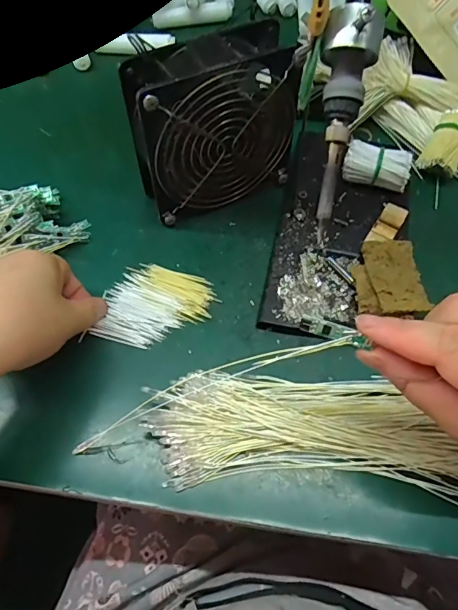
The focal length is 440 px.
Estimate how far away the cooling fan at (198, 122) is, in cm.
33.7
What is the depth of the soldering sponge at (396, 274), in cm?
32.1
